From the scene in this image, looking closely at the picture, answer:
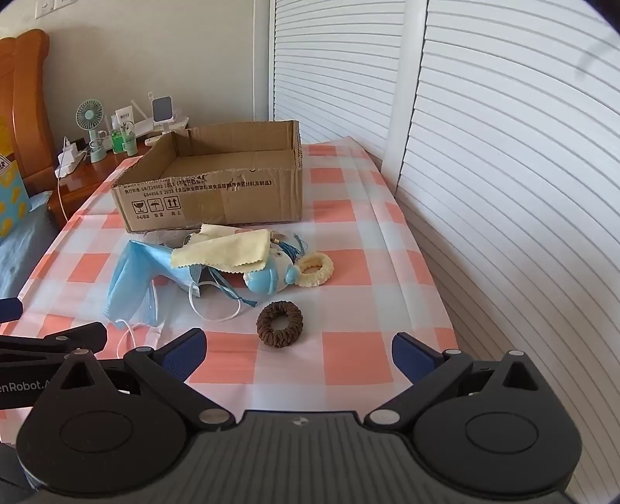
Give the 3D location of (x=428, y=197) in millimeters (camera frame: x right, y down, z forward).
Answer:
(207, -111, 430)

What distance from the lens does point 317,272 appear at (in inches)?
11.36

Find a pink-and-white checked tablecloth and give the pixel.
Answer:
[349, 271]

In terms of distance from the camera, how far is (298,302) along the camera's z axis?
0.275 metres

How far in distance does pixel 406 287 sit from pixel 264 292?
147mm

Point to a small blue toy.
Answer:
[271, 277]

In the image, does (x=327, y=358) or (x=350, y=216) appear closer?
(x=327, y=358)

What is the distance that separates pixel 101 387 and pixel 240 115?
3.914 ft

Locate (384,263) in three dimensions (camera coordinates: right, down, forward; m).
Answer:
(0.093, -0.002, 0.316)

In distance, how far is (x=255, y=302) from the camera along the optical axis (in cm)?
27.2

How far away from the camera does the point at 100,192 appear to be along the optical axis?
44.0cm

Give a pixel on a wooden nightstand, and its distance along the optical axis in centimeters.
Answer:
(89, 175), 64.0 centimeters

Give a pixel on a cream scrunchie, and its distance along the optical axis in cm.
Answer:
(316, 270), 30.6 cm

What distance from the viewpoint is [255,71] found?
36.41 inches

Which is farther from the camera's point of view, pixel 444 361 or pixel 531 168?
pixel 531 168

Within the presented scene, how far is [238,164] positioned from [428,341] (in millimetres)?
409

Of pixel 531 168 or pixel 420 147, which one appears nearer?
pixel 531 168

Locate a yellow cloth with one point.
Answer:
(223, 250)

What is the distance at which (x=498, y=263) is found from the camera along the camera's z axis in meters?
0.334

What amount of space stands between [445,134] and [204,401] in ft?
1.430

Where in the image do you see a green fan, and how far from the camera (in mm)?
[91,116], 631 mm

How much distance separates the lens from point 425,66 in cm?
33.1

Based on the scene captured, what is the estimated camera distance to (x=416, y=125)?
39.9cm
